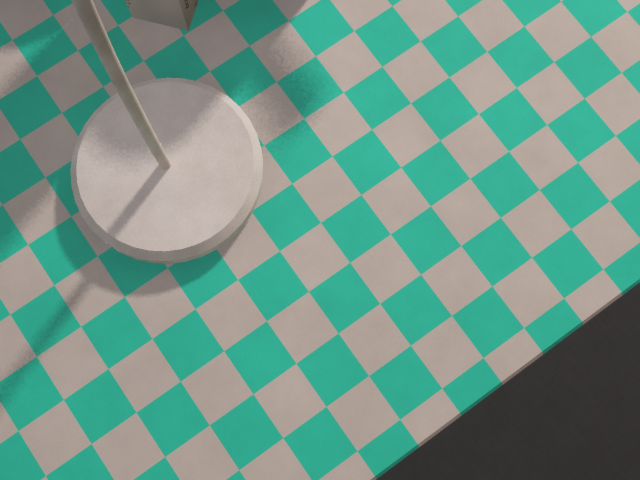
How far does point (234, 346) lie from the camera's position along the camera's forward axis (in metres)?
0.490

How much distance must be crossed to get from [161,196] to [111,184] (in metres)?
0.032

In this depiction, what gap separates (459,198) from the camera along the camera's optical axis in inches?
20.12

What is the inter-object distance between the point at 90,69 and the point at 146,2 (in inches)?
2.33

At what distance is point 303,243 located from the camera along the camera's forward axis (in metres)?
0.504

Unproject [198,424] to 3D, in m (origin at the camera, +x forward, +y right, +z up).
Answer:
(0.480, -0.072, -0.110)

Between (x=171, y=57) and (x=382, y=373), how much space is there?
24.6 cm

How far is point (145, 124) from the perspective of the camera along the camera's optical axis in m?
0.422

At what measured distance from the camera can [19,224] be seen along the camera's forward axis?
0.507 meters

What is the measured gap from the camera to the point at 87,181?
0.494 metres

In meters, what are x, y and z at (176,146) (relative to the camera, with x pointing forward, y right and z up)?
(0.500, -0.089, 0.058)

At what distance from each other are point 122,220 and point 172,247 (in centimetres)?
3.5

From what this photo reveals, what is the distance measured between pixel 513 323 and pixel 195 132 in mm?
228

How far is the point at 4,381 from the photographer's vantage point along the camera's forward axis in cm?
48.5

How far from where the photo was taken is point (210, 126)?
503 millimetres

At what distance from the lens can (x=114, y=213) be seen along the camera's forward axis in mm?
490

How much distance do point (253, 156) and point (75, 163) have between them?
110 millimetres

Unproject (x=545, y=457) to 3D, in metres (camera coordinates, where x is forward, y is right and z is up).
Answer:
(1.152, 0.322, -0.310)
